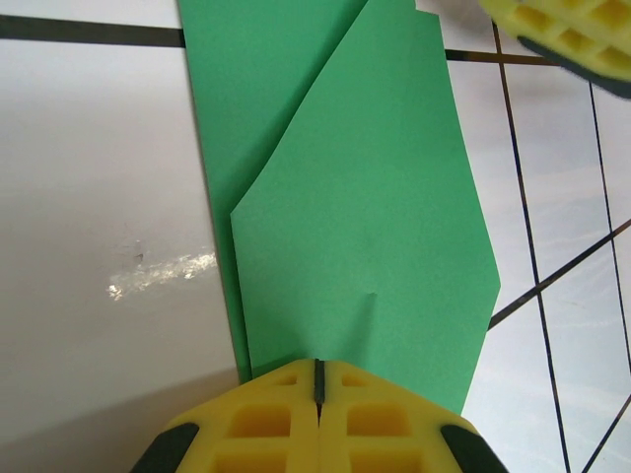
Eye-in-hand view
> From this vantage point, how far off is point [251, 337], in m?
I'd estimate 0.087 metres.
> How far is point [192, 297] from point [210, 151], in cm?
Just about 3.1 centimetres.
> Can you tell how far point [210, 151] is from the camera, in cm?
Roughly 8.4 centimetres.
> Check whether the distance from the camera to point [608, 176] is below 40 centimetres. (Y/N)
Y.
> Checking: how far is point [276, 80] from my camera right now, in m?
That's 0.095 metres.
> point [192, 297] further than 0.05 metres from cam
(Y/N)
Y.
